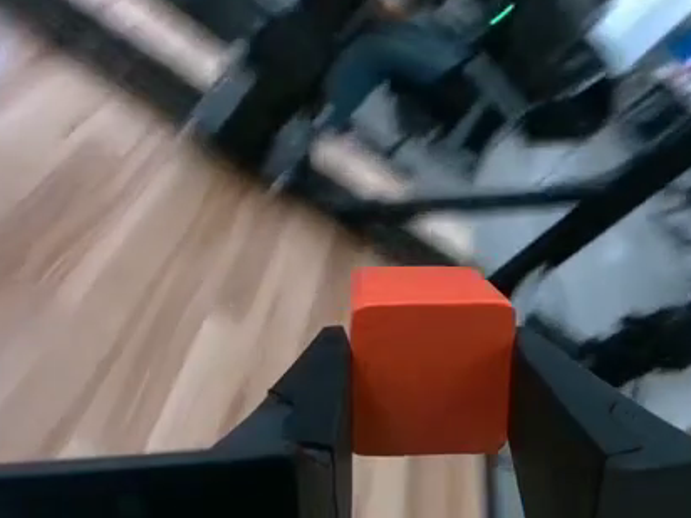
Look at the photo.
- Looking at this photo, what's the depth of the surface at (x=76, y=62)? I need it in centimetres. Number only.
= 56.3
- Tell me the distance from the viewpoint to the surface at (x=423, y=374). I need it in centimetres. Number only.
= 9.8
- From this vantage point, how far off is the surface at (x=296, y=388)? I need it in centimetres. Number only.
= 8.0
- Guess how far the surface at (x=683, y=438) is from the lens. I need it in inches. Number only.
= 2.4
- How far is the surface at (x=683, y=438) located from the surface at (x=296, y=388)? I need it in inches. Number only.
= 2.0
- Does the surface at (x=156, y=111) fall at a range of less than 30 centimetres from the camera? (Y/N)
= N.
